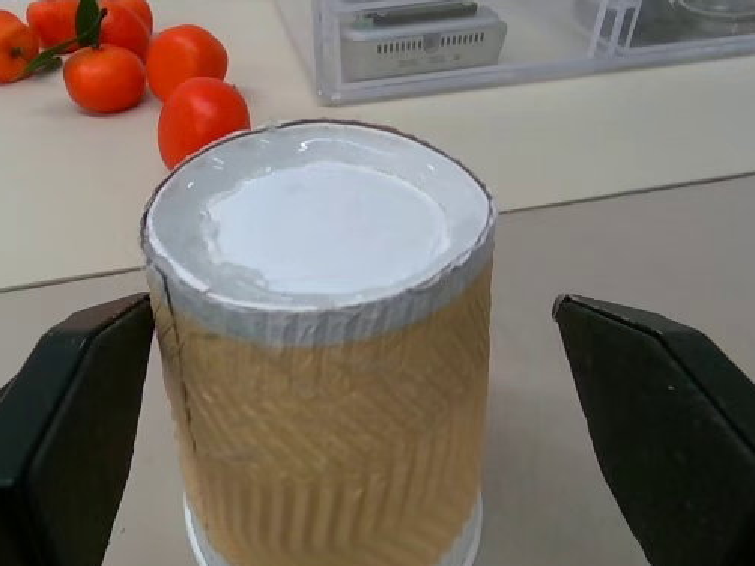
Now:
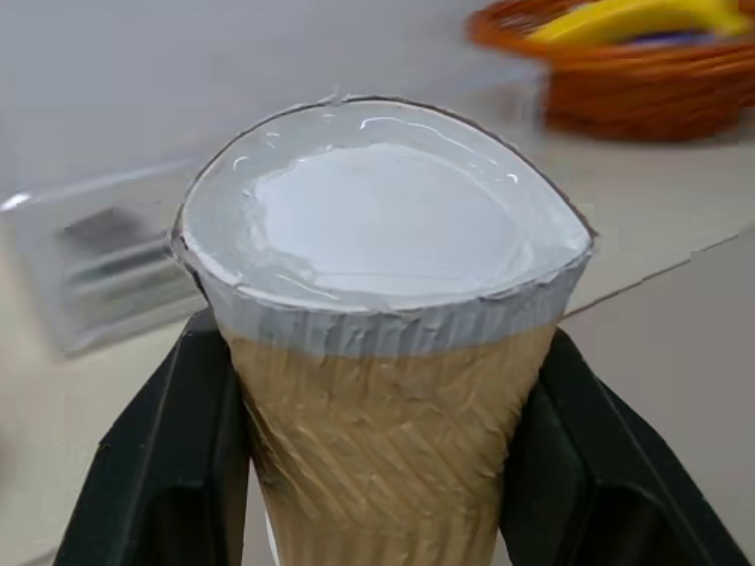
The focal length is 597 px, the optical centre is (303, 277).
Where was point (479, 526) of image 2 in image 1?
on the gripper
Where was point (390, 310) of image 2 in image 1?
moved
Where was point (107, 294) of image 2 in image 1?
[380, 47]
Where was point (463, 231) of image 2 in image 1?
moved
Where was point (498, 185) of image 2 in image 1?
moved
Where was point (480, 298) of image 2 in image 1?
moved
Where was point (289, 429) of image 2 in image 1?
on the gripper
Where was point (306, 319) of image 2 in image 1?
moved
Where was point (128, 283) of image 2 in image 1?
[401, 40]
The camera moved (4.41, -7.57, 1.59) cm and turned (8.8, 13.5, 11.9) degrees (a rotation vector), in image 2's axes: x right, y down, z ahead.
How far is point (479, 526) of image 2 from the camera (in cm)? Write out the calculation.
Match in image 1: it moves with the camera, so can't triangulate
Depth ≈ 7.5 cm
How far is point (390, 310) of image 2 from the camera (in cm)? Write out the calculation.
Match in image 1: it moved, so can't triangulate
Depth ≈ 5.8 cm
